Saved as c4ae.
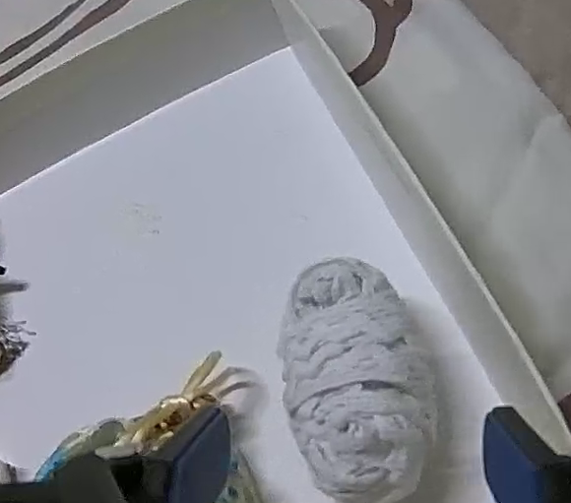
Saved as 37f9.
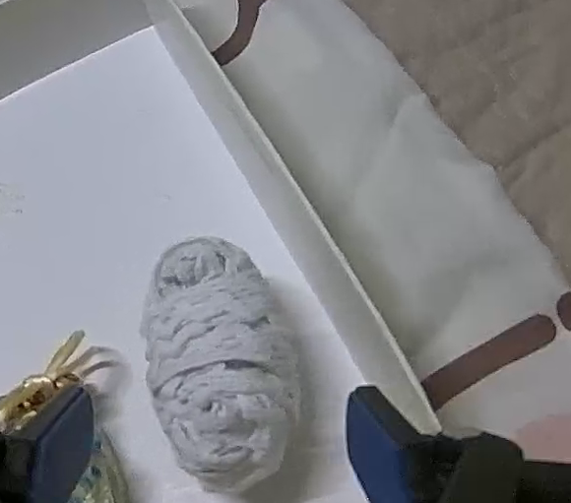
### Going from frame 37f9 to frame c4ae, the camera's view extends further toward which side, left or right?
left

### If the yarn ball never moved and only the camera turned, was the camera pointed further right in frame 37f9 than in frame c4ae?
yes

